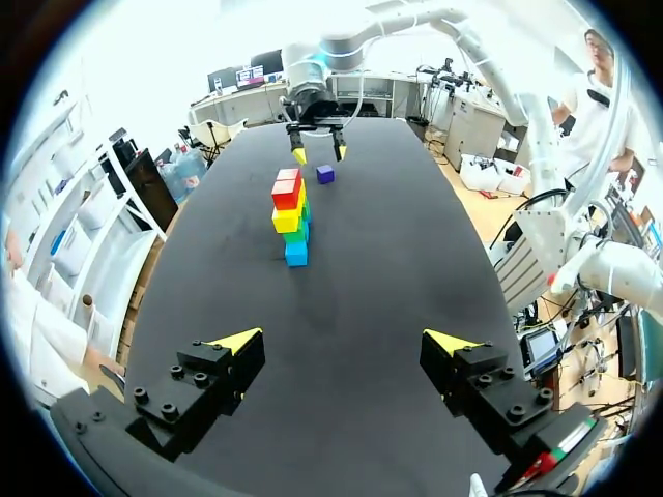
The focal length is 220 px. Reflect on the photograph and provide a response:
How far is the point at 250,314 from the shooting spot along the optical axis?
30.1 cm

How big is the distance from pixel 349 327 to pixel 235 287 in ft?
0.642

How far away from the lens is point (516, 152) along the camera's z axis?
5.273 ft

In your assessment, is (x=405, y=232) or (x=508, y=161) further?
(x=508, y=161)

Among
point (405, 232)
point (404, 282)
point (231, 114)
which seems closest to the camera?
point (404, 282)

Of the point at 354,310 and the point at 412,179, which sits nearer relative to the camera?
the point at 354,310

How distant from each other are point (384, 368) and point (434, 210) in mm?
324

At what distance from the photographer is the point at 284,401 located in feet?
0.747

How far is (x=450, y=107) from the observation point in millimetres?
1714

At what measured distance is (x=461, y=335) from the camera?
0.270 meters

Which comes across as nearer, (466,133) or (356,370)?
(356,370)

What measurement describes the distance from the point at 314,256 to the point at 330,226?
72 mm

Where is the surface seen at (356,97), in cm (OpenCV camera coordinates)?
(19.3, -193.3, 219.9)

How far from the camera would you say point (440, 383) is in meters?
0.076

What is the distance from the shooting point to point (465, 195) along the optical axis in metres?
1.685

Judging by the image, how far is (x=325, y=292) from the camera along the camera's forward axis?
32.2cm

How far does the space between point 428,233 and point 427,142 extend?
2471 mm

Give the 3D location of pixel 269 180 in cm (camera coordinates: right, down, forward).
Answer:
(-17.6, -18.1, 49.8)

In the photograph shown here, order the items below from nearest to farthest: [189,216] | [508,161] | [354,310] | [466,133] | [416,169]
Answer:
[354,310] < [189,216] < [416,169] < [466,133] < [508,161]

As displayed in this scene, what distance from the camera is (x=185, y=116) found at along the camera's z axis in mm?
1833

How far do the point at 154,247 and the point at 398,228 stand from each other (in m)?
1.928

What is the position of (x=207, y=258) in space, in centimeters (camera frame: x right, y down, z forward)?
(-25.7, 0.9, 36.4)

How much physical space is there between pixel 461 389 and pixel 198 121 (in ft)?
11.187
